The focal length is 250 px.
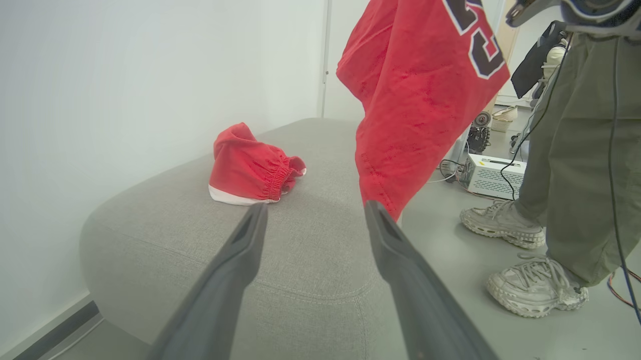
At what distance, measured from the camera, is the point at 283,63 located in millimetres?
1106

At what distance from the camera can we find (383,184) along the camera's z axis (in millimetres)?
270

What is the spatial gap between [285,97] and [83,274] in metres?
1.019

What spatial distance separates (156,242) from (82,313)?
0.483 meters

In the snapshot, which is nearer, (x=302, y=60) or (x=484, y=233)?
(x=484, y=233)

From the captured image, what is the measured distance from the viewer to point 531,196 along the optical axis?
814 mm

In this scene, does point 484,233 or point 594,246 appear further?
point 484,233

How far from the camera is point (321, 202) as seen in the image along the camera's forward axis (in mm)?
446

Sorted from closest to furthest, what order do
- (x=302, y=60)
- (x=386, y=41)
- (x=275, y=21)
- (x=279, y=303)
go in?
(x=386, y=41)
(x=279, y=303)
(x=275, y=21)
(x=302, y=60)

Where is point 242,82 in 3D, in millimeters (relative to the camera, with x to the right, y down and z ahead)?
(-298, -408, 909)

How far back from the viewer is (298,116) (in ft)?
4.540

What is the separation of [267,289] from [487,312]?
665 millimetres

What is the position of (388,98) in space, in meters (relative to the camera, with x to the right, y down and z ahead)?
(0.066, -0.092, 0.242)

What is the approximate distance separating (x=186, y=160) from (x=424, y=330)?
34.47 inches

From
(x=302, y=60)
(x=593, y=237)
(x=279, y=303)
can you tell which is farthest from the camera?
(x=302, y=60)

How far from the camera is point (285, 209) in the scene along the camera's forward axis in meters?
0.422

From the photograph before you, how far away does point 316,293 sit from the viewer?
12.18 inches

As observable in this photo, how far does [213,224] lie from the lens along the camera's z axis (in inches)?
15.18

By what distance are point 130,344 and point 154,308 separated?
306 mm

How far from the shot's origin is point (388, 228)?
0.302 ft

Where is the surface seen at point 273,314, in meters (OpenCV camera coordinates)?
(-0.062, 0.157, 0.309)

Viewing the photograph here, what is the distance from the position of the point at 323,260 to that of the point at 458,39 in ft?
0.943

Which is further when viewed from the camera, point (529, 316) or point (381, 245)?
point (529, 316)
